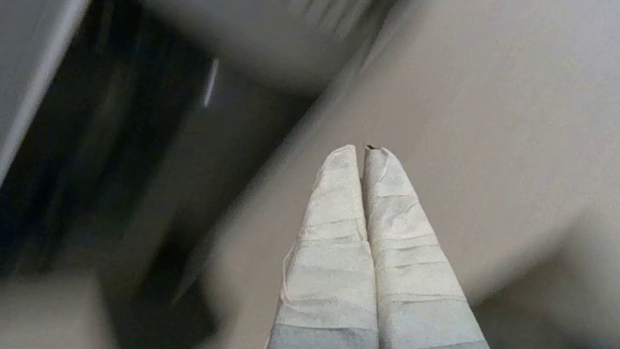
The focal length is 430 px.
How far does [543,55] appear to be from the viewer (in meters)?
0.339

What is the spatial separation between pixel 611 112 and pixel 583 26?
7.1cm

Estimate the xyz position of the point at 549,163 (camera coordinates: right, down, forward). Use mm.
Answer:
(192, -9, 333)

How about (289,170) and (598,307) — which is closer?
(598,307)

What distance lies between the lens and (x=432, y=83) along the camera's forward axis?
0.388 meters

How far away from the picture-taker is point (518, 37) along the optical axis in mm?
350

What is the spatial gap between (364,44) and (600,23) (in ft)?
0.631

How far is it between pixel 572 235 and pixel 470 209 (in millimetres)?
79

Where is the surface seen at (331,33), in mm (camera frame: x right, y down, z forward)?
(19, -121, 369)

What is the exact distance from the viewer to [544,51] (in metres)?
0.339

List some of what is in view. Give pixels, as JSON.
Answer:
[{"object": "blurred dark appliance", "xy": [112, 156]}]

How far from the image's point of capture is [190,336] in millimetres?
567

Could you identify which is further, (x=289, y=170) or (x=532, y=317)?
(x=289, y=170)

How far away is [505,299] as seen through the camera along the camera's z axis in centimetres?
35.3

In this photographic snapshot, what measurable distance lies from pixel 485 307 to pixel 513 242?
0.063 metres

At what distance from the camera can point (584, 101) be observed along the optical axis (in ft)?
1.057

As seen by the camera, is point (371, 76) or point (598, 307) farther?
point (371, 76)

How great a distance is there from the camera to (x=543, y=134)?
0.337 metres
